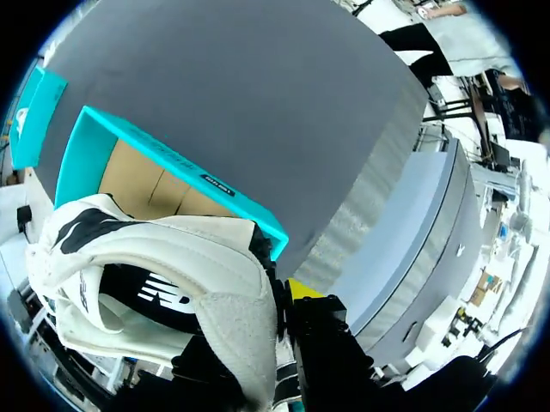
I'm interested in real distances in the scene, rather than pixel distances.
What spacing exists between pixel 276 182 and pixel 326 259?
0.701 ft

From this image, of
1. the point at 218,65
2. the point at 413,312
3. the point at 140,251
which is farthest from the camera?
the point at 413,312

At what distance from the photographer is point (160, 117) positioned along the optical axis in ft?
0.876

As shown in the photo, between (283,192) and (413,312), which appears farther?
(413,312)

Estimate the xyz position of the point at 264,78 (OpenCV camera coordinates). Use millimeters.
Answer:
(-18, -259, 288)

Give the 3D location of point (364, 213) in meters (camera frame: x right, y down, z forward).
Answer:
(0.218, 0.007, 0.396)

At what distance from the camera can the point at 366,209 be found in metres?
0.394

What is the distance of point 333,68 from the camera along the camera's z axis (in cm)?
30.3

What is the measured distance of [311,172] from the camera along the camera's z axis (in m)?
0.346

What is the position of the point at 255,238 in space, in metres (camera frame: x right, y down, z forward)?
(-0.012, 0.018, 0.117)

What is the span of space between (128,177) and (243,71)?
31.0cm

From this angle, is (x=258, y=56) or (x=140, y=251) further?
(x=258, y=56)

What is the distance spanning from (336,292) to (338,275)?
0.205ft

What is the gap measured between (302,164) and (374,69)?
1.185 feet

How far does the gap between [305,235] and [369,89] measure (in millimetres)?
393

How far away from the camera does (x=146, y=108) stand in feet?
0.836

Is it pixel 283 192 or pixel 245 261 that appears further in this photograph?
pixel 283 192

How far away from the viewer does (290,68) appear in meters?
0.290

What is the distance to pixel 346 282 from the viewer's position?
1.487ft

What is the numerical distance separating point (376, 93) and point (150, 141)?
0.502 metres

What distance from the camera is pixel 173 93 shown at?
26.0cm

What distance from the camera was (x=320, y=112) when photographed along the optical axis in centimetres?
32.3

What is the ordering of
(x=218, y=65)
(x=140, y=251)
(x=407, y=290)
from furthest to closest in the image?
(x=407, y=290) > (x=218, y=65) > (x=140, y=251)
